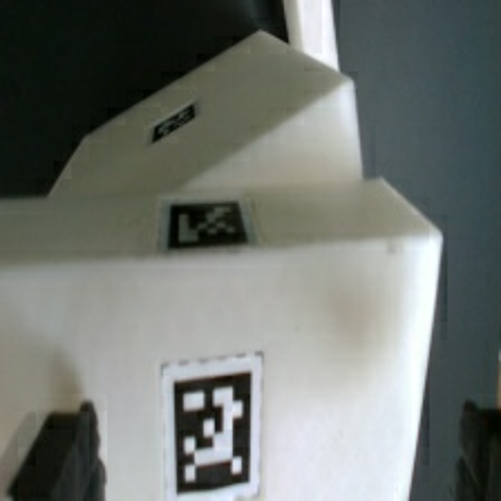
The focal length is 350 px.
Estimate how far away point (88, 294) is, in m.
0.08
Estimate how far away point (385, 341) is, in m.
0.09
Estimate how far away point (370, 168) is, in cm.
26.8
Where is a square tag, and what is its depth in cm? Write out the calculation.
Pixel: (211, 408)
Edges: (163, 429), (257, 426)
Span in the image = sqrt((257 - 163)**2 + (429 - 426)**2) = 94 px
True span ~ 2.4 cm
Distance = focal length * true span / span in the image = 350 * 2.4 / 94 = 8.9 cm
